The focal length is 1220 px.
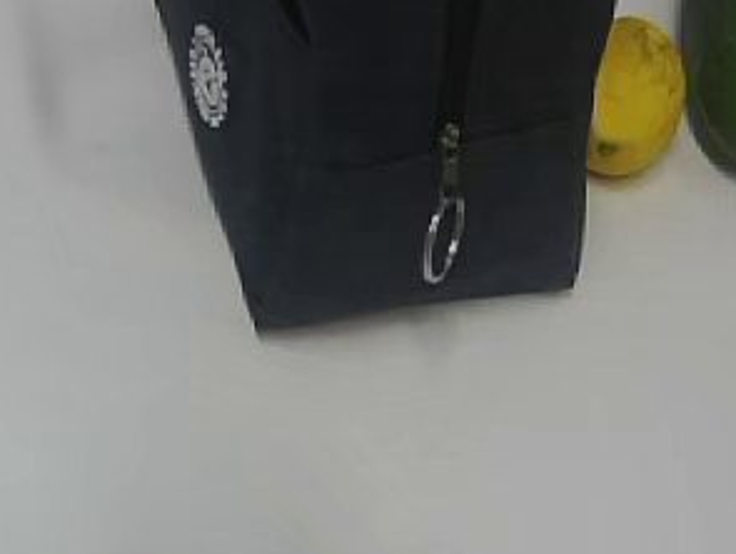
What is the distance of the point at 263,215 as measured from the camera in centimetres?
38.9

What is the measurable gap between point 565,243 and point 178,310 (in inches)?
5.25

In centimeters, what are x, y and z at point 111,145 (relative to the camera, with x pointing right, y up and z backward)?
(-9.9, 5.1, -47.0)

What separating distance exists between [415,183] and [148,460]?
0.120 m

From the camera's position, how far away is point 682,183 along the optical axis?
0.484 metres

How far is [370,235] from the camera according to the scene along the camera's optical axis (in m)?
0.380

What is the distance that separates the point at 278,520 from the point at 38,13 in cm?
26.0

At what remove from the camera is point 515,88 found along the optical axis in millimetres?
360

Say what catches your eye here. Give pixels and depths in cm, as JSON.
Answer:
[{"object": "bag", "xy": [392, 43], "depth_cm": 33.3}]

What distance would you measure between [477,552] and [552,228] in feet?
0.364

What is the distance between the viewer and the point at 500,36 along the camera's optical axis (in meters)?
0.345

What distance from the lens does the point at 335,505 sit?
1.236 ft

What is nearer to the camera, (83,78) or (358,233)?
(358,233)

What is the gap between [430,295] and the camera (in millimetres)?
412

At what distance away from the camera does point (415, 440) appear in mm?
395

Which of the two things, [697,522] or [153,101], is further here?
[153,101]

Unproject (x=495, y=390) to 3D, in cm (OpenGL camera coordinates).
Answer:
(4.2, -3.8, -41.2)
